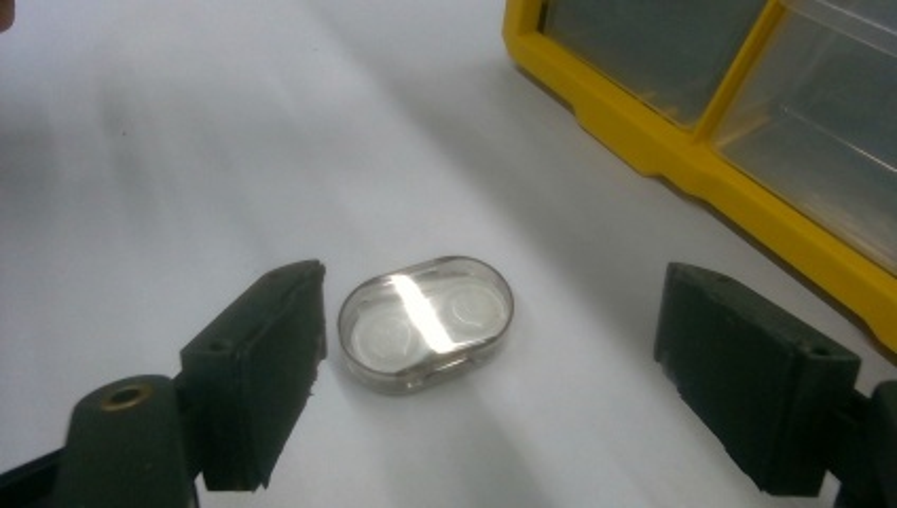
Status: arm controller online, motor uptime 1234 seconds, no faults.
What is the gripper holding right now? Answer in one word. Nothing
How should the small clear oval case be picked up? Grip it gently by its sides so the thin plastic doesn't crack.
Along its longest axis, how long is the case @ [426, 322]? 6.1cm
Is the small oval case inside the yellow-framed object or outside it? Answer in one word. Outside
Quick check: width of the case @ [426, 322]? 4.2cm
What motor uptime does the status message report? 1234 seconds
